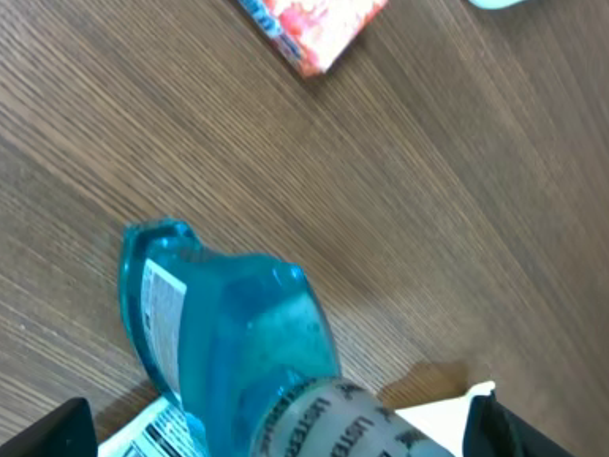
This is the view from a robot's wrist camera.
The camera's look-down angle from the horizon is 58°.
